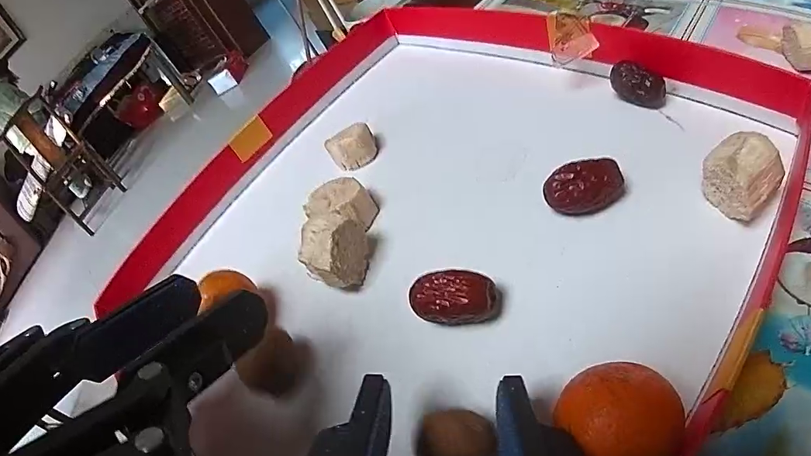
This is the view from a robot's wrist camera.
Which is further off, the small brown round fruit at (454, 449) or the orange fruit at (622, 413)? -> the small brown round fruit
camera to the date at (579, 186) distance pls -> approximately 162 mm
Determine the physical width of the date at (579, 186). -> approximately 19 mm
